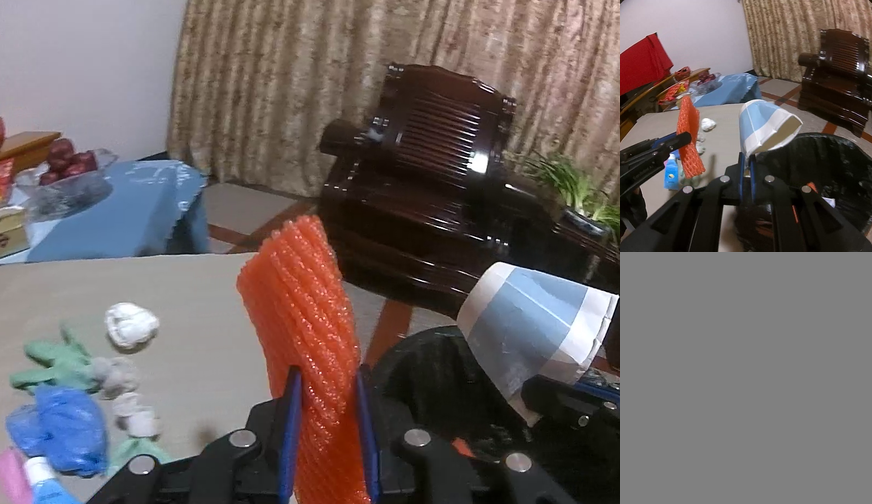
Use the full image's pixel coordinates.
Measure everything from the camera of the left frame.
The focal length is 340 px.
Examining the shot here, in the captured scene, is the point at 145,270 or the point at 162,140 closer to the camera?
the point at 145,270

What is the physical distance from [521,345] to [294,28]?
2.217 meters

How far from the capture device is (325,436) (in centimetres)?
10.6

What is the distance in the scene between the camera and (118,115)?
1808 millimetres

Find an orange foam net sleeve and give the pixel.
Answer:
(312, 332)

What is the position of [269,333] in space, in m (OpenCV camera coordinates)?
(-0.016, 0.031, 0.122)

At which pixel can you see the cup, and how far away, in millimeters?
[535,332], 131 millimeters

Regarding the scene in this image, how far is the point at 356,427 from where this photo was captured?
0.106 meters

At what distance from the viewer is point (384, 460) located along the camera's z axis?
0.068 meters

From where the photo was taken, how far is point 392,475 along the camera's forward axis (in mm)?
63

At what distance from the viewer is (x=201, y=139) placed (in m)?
2.273

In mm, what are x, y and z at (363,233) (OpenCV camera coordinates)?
(204, -75, 1279)

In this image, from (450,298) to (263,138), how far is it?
1.553 m

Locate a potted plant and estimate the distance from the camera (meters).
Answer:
(584, 201), 1.161 meters

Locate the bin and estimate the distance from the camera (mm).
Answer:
(437,381), 361 mm

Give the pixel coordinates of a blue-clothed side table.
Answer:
[111,207]

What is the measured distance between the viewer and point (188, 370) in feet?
1.026

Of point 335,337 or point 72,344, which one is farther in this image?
point 72,344

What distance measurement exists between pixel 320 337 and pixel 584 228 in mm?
1576

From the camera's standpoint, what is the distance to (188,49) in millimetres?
2026

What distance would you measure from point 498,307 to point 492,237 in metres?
1.147

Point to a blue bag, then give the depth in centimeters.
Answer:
(61, 431), 18.6 centimeters

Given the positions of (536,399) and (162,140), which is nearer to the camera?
(536,399)
